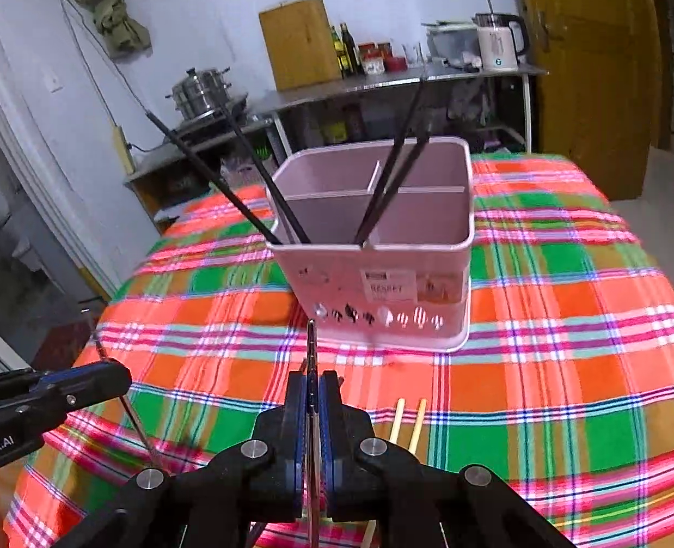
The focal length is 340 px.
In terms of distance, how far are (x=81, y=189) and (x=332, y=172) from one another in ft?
4.219

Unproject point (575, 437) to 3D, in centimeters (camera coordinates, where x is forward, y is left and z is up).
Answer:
(17.3, -17.5, -11.0)

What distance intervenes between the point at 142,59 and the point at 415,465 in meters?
1.999

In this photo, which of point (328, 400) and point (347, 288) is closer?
point (328, 400)

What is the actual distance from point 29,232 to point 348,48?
217.6 centimetres

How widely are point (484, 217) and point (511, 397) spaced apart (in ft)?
0.702

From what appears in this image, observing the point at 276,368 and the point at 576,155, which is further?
the point at 576,155

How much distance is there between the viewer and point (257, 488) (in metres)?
0.062

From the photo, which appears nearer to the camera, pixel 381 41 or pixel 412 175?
pixel 412 175

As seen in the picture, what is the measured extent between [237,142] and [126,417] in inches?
49.37

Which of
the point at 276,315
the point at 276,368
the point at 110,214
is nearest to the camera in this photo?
the point at 276,368

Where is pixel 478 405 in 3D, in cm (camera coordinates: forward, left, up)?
(21.9, -10.7, -9.4)

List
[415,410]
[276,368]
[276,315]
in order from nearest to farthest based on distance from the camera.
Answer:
[415,410]
[276,368]
[276,315]

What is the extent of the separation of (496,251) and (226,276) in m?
0.317

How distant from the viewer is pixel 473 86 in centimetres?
131.2

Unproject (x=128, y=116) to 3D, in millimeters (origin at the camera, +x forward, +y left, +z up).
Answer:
(1261, 979, 787)

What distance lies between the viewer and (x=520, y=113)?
1213 millimetres

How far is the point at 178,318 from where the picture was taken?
372 millimetres

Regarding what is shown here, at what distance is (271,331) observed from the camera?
324mm

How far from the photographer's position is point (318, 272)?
246mm

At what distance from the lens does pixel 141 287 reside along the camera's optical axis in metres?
0.447

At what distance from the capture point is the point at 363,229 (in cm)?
20.5

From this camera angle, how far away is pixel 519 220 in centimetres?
34.3
